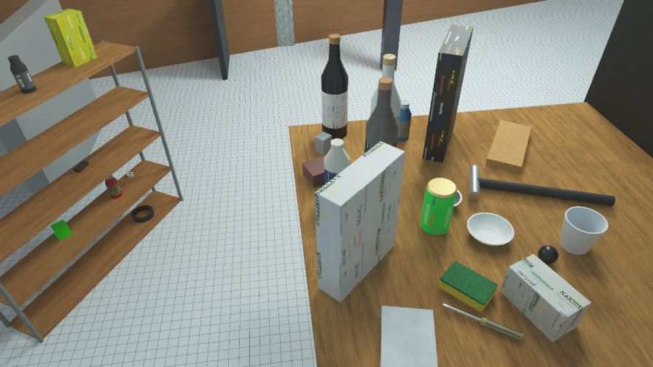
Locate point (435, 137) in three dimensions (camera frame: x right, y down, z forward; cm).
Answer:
(29.1, -12.4, 119.4)

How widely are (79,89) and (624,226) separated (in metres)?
2.62

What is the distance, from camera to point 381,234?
0.91 metres

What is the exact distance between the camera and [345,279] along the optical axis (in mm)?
856

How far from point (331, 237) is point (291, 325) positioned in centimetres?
101.5

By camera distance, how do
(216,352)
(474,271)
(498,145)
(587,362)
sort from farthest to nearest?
(216,352) > (498,145) > (474,271) > (587,362)

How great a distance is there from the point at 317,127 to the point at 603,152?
2.704ft

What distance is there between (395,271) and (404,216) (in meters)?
0.17

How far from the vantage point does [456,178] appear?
1.18 m

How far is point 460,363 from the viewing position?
0.78 meters

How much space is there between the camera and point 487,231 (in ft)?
3.37

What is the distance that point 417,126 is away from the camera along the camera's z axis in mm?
1382

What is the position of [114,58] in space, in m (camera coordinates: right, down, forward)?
(-0.788, -0.465, 1.662)

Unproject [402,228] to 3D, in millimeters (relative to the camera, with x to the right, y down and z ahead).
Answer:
(178, 105, 1043)

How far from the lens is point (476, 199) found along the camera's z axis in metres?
1.11

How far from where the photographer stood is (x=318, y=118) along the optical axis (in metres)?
2.84

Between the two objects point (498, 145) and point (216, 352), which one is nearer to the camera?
point (498, 145)

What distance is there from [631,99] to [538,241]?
62.2cm

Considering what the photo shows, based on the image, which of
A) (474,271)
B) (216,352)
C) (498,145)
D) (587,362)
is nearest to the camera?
(587,362)

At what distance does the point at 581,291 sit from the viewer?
898 mm

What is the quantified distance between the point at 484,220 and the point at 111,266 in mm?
1576

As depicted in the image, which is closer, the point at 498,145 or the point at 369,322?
the point at 369,322

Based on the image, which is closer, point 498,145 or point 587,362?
point 587,362
